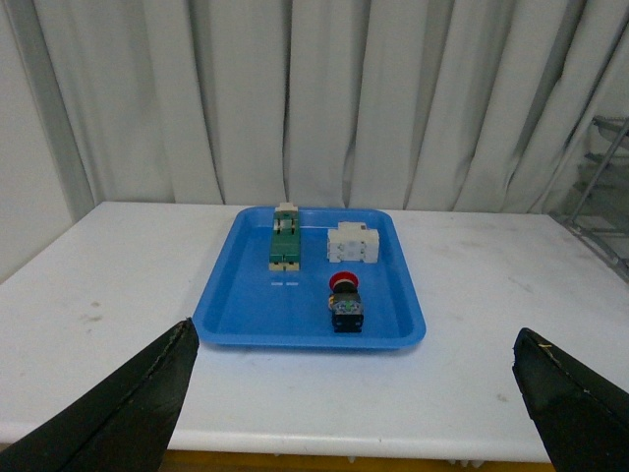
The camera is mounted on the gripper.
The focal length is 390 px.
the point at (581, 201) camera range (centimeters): 69.0
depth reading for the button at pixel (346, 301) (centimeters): 46.4
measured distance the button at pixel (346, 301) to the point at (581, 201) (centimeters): 51.2
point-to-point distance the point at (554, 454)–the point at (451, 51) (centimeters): 61.7
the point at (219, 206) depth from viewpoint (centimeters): 75.5
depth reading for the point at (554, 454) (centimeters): 8.5
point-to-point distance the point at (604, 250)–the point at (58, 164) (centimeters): 91.1
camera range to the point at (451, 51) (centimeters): 58.3
